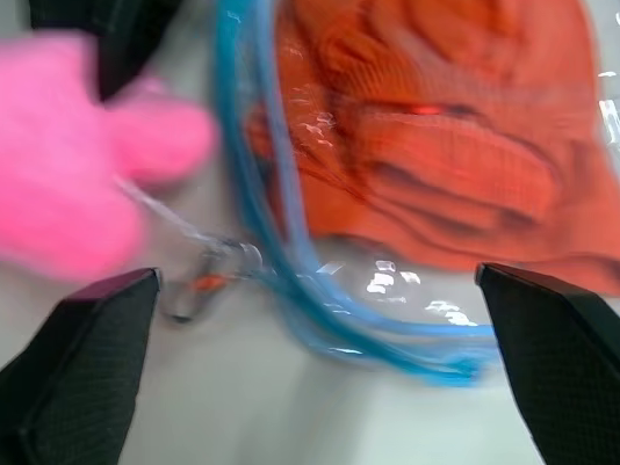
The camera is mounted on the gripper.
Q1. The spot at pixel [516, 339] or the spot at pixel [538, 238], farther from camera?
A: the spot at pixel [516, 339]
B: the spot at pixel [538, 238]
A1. B: the spot at pixel [538, 238]

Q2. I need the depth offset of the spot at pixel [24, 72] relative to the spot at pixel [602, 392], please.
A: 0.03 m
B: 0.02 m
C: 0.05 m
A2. C: 0.05 m

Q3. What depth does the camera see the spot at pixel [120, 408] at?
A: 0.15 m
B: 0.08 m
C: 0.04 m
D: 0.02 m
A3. B: 0.08 m

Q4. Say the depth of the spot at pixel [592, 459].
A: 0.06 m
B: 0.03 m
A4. A: 0.06 m

